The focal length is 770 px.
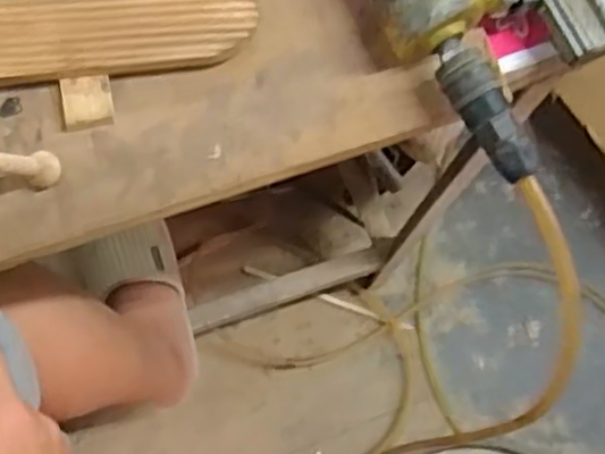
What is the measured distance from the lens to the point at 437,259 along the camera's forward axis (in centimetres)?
109.7

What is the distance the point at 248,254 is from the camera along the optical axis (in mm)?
1068

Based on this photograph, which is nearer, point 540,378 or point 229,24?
point 229,24

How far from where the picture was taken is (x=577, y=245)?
1.145 metres

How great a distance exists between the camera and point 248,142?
0.437 metres

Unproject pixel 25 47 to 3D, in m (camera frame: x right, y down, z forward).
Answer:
(-0.157, -0.102, 0.420)

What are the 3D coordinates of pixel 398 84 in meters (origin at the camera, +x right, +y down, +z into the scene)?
(0.053, -0.081, 0.462)

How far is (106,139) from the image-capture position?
1.397ft

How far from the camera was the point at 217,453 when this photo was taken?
983 mm

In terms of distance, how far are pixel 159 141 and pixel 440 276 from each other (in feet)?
2.387

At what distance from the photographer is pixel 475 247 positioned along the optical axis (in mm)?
1115

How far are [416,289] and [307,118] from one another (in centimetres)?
66.6

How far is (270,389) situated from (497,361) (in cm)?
30.9

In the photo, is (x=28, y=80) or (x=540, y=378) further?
(x=540, y=378)

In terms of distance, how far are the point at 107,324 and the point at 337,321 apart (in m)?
0.478

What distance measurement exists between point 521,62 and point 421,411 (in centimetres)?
64.6

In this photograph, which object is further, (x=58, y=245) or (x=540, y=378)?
(x=540, y=378)

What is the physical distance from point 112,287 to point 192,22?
457 mm

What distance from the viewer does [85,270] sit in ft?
2.674

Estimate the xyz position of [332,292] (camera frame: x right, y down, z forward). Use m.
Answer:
(0.036, 0.091, 1.071)

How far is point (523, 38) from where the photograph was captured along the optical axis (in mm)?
496
